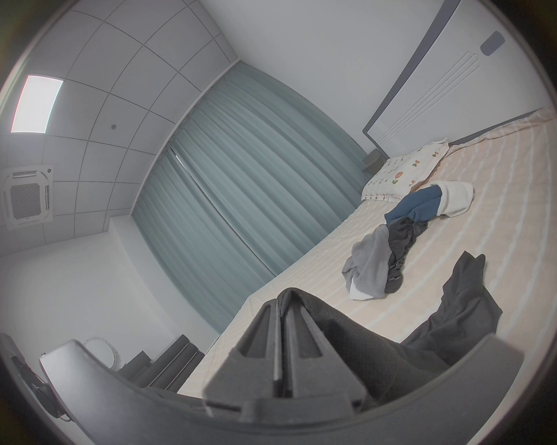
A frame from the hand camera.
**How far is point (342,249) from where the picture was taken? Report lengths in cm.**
78.1

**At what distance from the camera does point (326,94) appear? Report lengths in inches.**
43.1

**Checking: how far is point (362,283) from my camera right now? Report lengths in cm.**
34.3

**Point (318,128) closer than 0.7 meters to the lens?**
No.

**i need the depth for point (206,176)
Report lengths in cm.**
177.6

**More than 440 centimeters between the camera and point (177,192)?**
No.

